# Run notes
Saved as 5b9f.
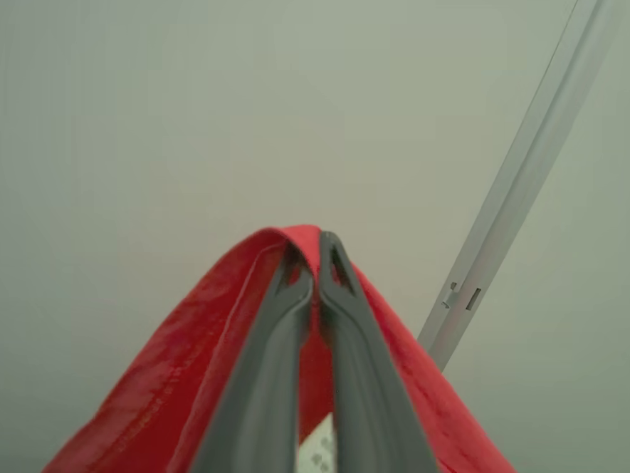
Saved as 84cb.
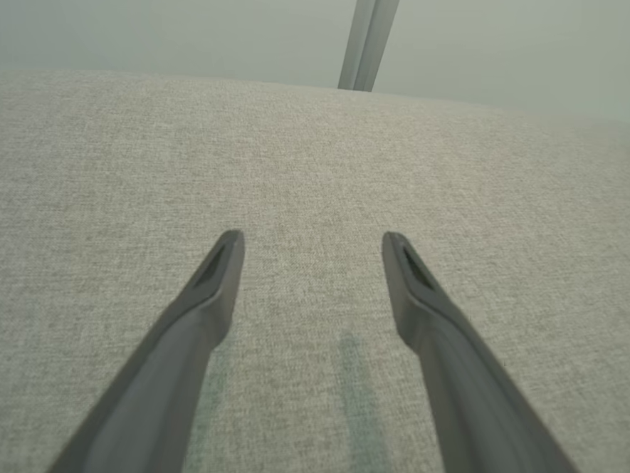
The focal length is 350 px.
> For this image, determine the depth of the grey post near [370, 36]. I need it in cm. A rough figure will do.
59
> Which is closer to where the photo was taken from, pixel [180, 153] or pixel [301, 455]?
pixel [301, 455]
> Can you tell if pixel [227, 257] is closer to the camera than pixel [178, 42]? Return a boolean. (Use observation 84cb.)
True
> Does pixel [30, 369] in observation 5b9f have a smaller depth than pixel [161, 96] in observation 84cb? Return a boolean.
False
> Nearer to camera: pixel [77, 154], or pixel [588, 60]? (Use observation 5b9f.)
pixel [77, 154]
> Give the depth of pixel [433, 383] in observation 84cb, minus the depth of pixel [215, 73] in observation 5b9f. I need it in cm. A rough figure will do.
-25
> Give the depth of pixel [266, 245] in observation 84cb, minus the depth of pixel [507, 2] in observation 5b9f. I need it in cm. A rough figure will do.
-21
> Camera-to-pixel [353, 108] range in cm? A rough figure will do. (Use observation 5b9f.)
37
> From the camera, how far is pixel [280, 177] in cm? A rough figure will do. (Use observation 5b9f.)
37
